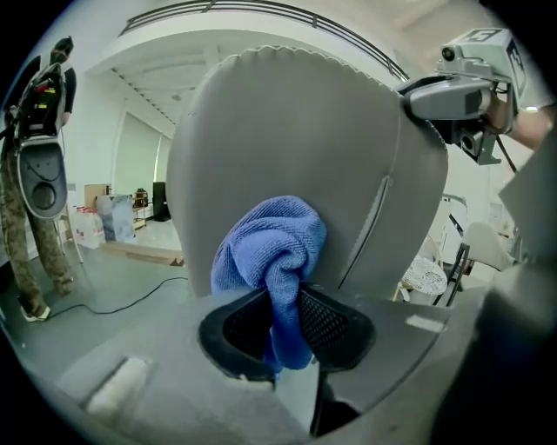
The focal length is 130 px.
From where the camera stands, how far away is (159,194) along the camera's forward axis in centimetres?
265.3

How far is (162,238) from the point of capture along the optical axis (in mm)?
1967

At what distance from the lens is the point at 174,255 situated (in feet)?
4.29

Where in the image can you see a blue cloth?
[271, 253]
